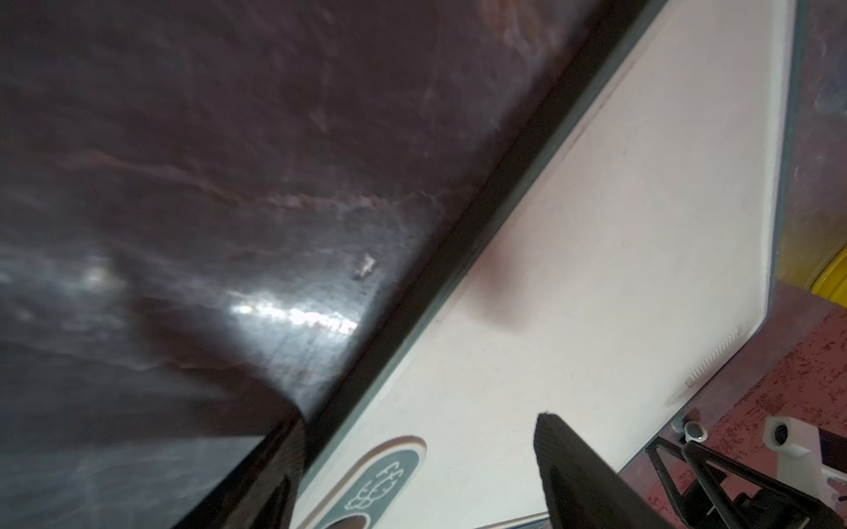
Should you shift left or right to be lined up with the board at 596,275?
right
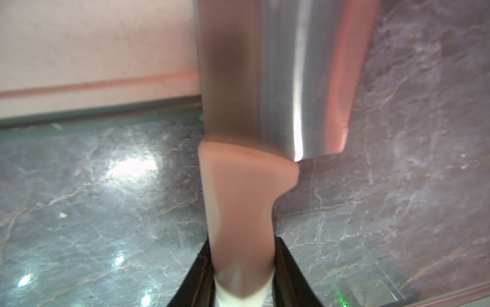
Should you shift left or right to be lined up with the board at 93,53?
left
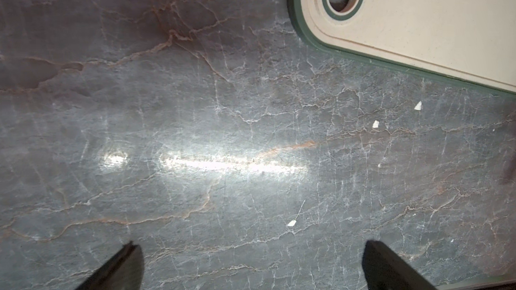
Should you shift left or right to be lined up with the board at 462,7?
right
